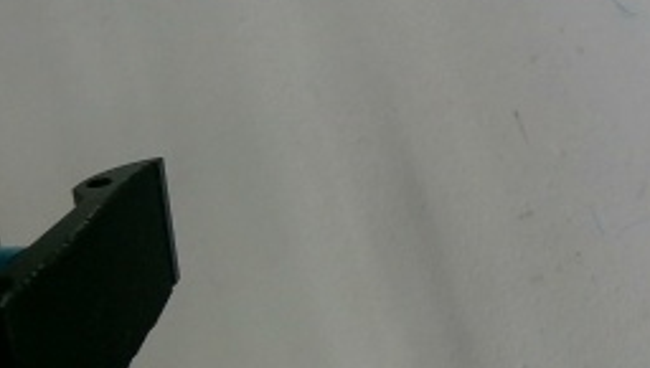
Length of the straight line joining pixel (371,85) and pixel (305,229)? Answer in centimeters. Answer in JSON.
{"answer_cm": 7.2}

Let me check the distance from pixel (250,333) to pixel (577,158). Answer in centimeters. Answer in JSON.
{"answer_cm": 16.2}

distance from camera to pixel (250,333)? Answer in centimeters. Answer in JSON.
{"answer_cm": 24.5}

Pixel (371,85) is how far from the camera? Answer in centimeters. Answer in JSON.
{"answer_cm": 25.0}

